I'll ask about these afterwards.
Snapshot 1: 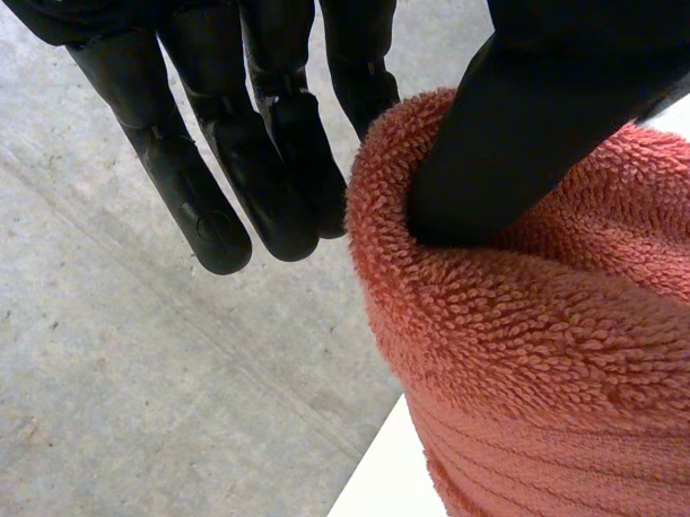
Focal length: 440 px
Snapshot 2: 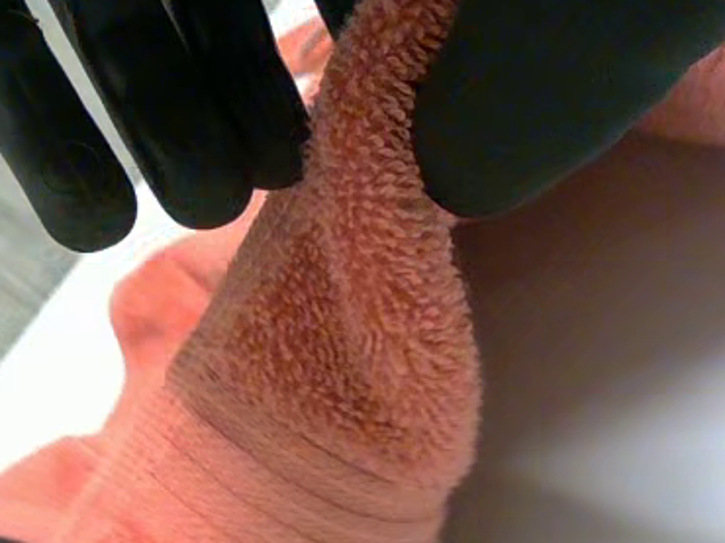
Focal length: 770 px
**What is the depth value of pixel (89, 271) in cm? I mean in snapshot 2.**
About 67.0 centimeters from the camera.

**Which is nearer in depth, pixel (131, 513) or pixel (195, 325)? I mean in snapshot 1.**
Closer: pixel (131, 513)

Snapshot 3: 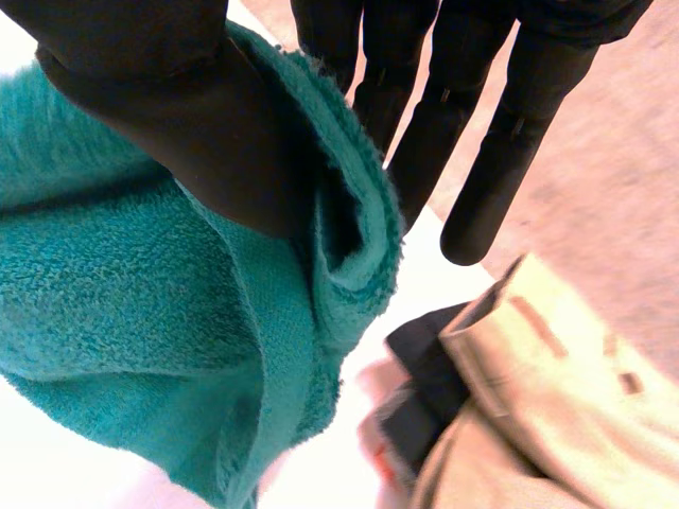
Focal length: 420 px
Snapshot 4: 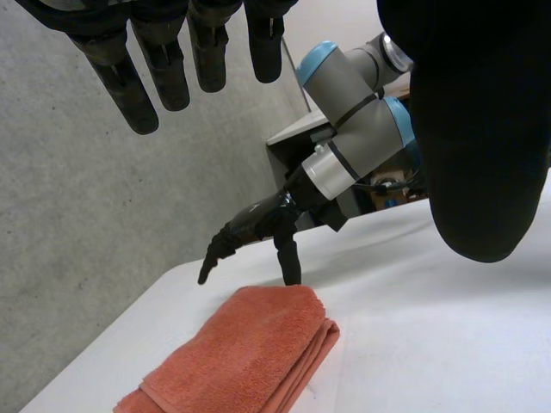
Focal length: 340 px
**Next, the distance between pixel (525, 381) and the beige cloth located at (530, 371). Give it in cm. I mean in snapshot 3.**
Somewhere around 0.6 centimeters.

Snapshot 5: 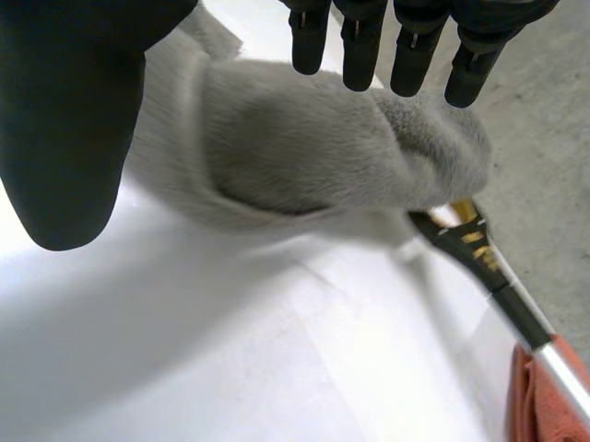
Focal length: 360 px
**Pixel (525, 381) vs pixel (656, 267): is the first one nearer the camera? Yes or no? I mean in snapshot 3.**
Yes

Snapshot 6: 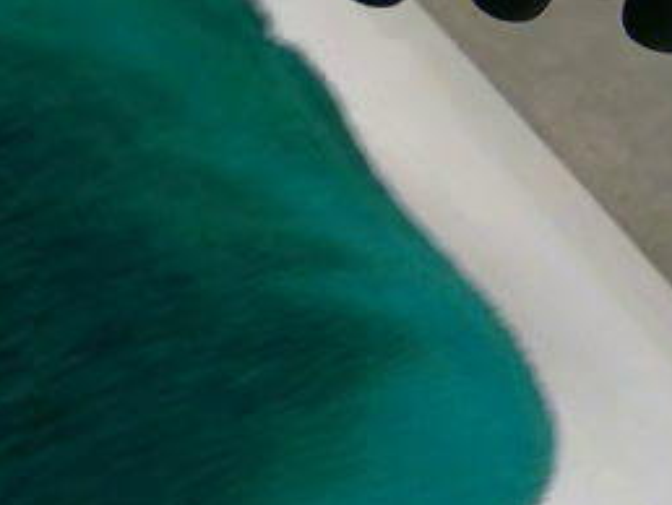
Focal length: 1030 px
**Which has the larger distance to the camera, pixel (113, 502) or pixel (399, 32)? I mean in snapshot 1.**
Looks like pixel (399, 32).

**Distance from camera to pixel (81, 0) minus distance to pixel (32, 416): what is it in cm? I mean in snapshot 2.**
I'd say -38.7 centimeters.

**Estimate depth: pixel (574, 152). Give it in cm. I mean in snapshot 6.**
79.5 centimeters from the camera.

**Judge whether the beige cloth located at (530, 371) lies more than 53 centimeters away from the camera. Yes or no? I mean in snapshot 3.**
No

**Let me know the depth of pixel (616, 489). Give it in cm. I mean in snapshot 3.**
Pixel (616, 489) sits about 23.2 centimeters away.

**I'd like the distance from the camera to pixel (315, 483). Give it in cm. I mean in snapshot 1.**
The depth is 67.8 centimeters.

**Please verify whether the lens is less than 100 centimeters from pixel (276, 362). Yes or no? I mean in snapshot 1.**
Yes

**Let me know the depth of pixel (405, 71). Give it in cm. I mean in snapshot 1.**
Depth: 104.6 centimeters.

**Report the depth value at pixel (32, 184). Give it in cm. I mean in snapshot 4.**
Pixel (32, 184) sits about 65.6 centimeters away.

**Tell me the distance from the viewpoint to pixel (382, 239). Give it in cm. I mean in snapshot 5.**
Its depth is about 38.2 centimeters.

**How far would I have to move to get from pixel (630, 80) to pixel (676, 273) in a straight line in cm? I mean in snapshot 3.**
roughly 26.6 centimeters

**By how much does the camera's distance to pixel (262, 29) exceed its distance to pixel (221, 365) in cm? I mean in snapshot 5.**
Approximately 28.2 centimeters.

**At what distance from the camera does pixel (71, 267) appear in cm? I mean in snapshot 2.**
Around 71.8 centimeters.

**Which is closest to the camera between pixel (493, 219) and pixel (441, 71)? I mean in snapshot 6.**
Pretty sure it's pixel (493, 219).

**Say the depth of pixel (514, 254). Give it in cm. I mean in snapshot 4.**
The depth is 40.3 centimeters.

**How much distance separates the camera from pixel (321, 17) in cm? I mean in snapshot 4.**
The camera is 232.3 centimeters from pixel (321, 17).

